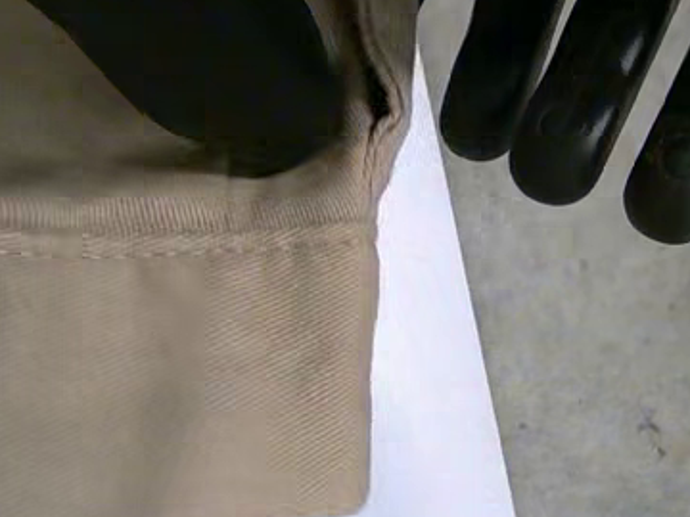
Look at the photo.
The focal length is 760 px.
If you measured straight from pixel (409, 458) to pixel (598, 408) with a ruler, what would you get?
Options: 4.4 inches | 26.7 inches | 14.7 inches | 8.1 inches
8.1 inches
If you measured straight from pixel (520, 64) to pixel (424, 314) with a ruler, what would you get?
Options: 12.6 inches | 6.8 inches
12.6 inches
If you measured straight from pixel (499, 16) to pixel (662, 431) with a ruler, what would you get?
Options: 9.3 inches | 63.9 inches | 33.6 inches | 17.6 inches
17.6 inches
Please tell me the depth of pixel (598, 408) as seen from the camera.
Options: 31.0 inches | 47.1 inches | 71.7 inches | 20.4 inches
20.4 inches
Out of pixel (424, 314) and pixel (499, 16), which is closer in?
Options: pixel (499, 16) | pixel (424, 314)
pixel (499, 16)
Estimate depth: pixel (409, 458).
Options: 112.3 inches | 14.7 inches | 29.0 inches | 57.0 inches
14.7 inches
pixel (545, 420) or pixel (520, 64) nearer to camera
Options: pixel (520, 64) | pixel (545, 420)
pixel (520, 64)
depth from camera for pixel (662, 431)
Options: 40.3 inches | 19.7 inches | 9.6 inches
19.7 inches
